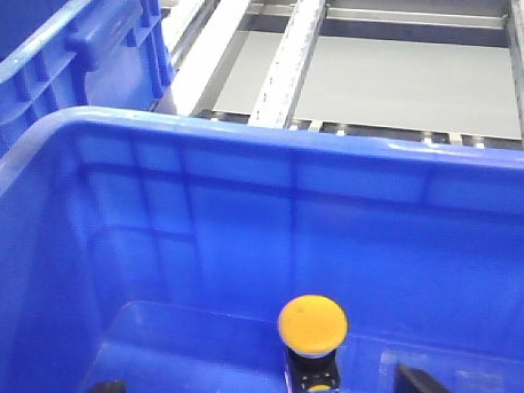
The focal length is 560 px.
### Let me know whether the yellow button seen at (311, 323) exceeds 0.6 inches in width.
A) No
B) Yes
B

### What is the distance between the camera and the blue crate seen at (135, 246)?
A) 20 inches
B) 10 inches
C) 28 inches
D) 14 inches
D

